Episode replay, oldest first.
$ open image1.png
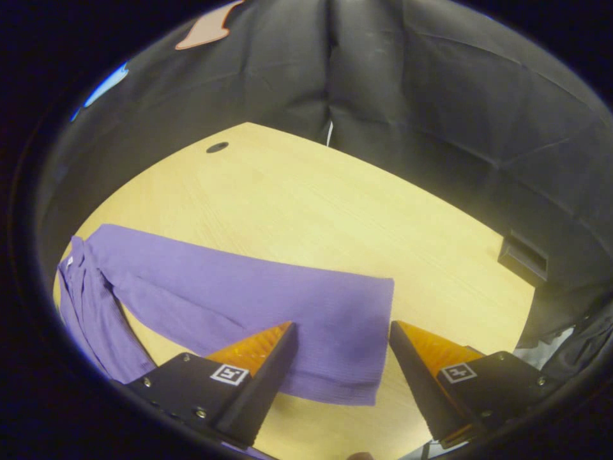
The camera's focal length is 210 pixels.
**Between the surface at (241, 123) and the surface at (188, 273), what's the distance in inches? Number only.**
20.3

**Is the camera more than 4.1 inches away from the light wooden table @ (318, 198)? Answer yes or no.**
Yes

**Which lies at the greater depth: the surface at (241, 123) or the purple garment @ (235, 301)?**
surface at (241, 123)

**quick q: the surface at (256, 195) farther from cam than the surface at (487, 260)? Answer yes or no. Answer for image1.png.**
Yes

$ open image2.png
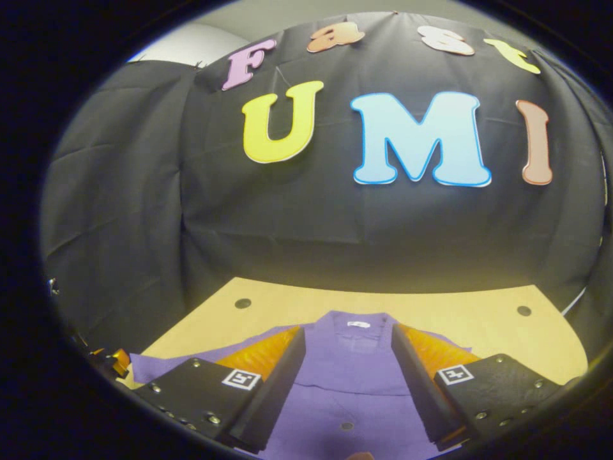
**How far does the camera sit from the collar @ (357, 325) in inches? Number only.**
15.4

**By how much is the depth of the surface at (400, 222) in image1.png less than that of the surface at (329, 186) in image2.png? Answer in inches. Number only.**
12.2

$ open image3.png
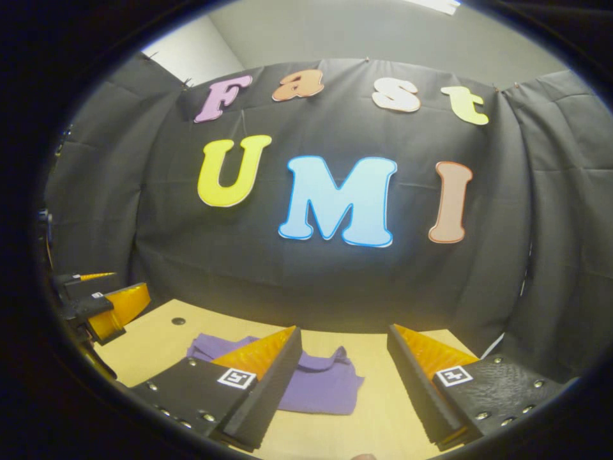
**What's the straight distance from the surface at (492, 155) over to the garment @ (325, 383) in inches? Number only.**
37.8

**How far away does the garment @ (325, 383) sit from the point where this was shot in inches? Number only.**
12.5

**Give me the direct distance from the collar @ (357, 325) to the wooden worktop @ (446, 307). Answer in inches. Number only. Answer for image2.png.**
9.6

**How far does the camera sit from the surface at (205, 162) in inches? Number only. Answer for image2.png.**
26.7

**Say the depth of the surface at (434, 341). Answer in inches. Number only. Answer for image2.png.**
3.7

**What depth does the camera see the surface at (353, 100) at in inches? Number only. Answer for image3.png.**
22.9

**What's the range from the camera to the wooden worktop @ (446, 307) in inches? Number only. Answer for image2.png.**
15.5

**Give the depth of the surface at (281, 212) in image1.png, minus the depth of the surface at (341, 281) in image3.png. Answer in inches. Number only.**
-13.9

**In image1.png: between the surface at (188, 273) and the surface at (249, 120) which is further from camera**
surface at (249, 120)

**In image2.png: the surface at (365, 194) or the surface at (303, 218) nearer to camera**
surface at (365, 194)

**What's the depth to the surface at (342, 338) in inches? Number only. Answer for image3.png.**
21.4

